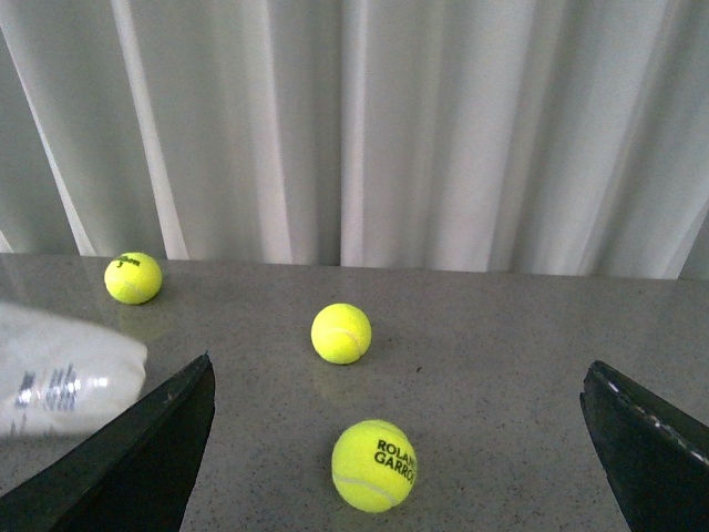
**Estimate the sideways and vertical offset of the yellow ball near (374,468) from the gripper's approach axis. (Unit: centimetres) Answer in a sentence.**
Move 0.6 cm right and 21.6 cm down.

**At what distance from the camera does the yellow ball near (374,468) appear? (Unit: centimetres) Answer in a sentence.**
The depth is 32.2 cm.

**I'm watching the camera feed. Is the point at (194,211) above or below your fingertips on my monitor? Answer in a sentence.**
In the camera image, the point at (194,211) is above the fingertips.

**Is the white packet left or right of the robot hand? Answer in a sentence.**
Pretty sure it's left.

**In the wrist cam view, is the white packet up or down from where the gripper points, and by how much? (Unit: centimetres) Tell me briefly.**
Around 20.0 cm down, I think.

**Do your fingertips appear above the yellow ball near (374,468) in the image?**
Yes.

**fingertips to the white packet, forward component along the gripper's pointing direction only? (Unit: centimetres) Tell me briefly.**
21.0 cm more.

